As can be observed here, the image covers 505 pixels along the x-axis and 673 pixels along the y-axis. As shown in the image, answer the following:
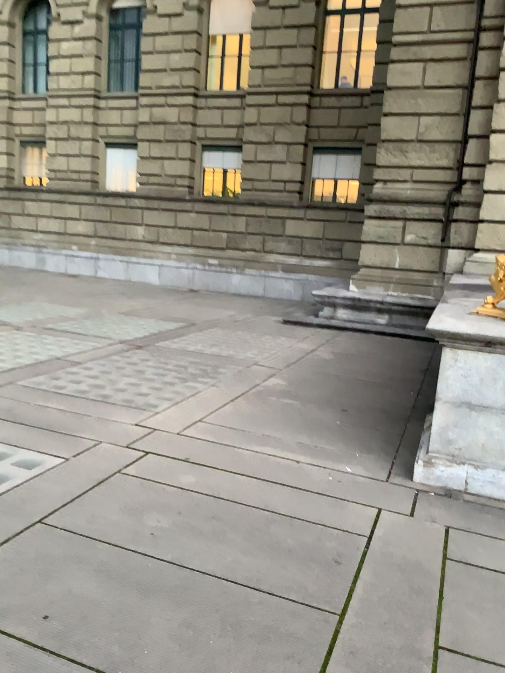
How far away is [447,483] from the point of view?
12.7 feet

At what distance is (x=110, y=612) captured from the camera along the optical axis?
2373 millimetres

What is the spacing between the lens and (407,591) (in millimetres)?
2674

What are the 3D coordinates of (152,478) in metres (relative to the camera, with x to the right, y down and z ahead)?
(-0.65, 0.99, 3.69)

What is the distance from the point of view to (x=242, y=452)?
14.1ft

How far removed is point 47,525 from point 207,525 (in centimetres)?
87

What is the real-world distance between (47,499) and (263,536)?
1287mm

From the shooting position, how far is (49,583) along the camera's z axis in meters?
2.52

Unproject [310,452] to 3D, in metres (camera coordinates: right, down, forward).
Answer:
(0.47, 0.97, 4.41)

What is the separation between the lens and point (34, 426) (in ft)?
14.5

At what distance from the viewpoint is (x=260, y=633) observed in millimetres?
2303

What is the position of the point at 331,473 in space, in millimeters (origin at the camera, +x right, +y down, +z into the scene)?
(576, 1039, 4023)

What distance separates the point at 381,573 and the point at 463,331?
1773 mm

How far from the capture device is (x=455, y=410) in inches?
155

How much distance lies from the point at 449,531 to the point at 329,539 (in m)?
0.78

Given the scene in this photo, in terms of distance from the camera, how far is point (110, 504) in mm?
3285
